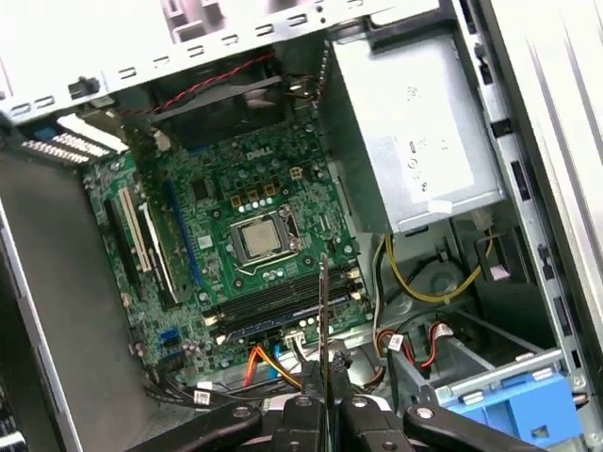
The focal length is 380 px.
which one closer to camera, the point at (25, 393) or the point at (136, 30)?

the point at (25, 393)

Is it the point at (161, 66) or the point at (96, 26) that's farther from the camera?

the point at (96, 26)

I need to know: is the point at (594, 328) over 20 in from the camera? (yes/no)

no

Give the depth of the point at (226, 59) relative to the camera.

9.2 in

Can you tell how far the point at (39, 429) is from the camera?

9.0 in

what's the real distance the point at (96, 26) to the point at (226, 59)

10.1 in

